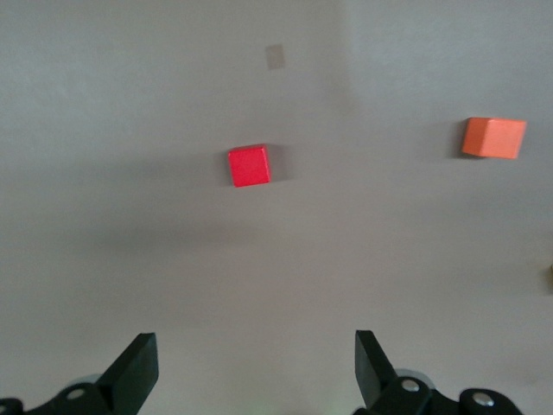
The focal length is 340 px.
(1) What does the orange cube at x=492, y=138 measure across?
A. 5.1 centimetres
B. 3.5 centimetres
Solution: A
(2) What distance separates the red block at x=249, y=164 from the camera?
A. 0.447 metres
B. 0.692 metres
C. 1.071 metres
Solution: A
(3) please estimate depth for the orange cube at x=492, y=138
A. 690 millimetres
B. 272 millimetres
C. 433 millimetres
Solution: C
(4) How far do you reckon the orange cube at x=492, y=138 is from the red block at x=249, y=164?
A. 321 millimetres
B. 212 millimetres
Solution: A
